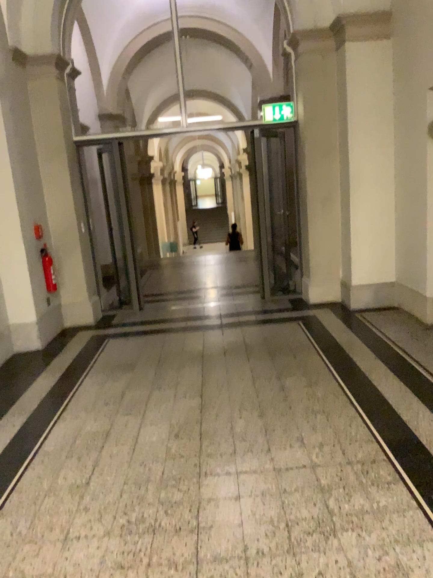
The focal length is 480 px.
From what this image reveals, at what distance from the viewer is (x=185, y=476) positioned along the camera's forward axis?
259 centimetres

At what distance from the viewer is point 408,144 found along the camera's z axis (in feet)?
15.4

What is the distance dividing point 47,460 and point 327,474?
1.62 m

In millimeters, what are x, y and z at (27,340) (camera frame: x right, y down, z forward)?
(-1945, 601, 4980)

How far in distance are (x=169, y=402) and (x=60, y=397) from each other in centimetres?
90

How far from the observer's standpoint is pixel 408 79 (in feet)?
15.0

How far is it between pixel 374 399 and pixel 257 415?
0.80m

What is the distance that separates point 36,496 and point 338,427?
5.76 feet

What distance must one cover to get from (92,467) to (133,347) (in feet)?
7.02

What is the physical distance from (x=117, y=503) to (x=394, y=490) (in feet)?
4.45

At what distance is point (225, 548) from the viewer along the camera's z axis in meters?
2.06

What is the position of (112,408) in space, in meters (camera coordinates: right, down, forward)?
(-0.74, 0.91, 3.49)

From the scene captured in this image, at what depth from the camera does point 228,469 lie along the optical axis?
103 inches

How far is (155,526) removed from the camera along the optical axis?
2.23 m

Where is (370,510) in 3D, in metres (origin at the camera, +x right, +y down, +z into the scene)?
(0.70, 1.04, 2.20)

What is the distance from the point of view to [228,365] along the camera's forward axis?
4148mm

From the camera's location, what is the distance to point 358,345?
4.36 metres

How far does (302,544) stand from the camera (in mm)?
2035
